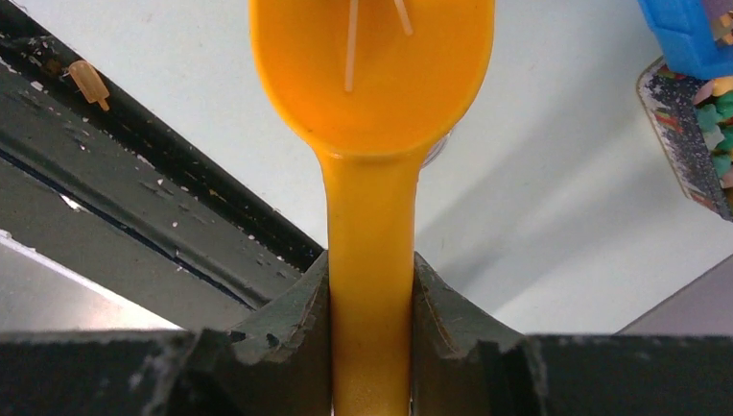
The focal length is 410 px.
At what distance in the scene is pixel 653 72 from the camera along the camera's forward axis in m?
0.334

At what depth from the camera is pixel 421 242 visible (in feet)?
1.280

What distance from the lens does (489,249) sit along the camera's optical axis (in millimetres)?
409

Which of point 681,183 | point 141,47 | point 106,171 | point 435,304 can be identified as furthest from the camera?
point 681,183

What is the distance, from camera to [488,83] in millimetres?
326

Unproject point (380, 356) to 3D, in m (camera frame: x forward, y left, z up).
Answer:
(0.111, -0.004, -0.040)

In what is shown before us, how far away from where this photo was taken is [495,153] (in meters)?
0.357

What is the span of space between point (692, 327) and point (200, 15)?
655mm

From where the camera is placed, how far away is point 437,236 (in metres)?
0.391

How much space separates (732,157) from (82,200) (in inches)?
22.44

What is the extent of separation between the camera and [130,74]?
0.924ft

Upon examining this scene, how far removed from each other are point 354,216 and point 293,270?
288 mm

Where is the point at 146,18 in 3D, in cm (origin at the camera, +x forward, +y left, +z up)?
(26.8, 14.3, 12.2)

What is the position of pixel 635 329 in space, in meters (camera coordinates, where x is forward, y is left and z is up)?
(0.515, -0.343, -0.154)

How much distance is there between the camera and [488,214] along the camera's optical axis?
388 millimetres

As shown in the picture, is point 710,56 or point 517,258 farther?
point 517,258

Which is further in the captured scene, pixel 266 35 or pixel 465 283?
pixel 465 283

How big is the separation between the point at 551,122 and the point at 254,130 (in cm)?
24.7

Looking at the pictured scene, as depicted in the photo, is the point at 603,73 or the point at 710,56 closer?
the point at 710,56

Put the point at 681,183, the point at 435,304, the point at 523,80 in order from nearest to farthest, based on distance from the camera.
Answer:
the point at 435,304 < the point at 523,80 < the point at 681,183

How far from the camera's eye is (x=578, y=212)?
1.328 ft

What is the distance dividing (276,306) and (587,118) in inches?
13.84

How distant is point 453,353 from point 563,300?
45.9 cm
